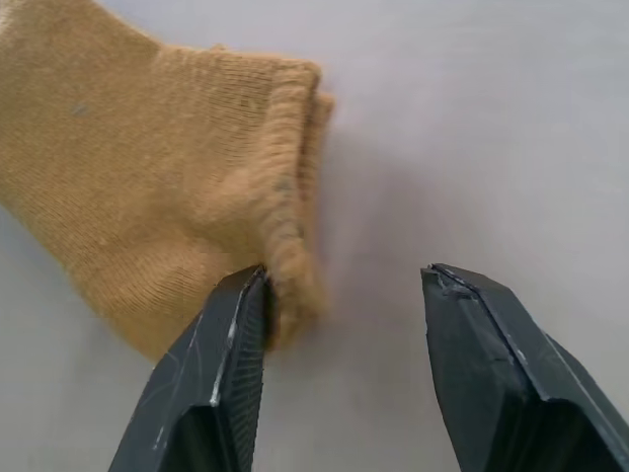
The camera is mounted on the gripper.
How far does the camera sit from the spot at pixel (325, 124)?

10.6 cm

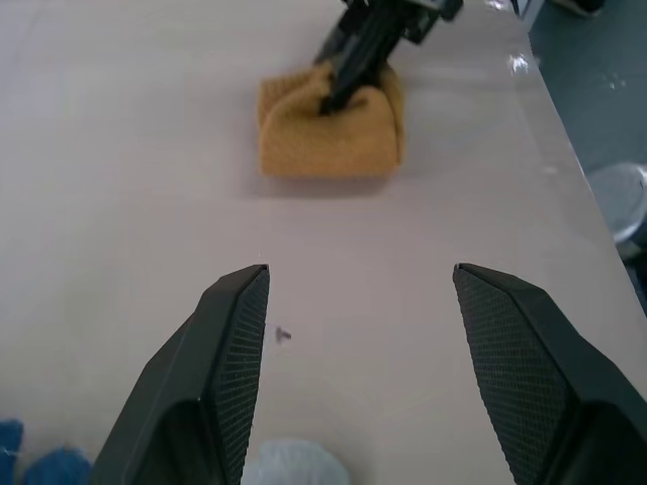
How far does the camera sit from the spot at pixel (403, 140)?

23.1 cm

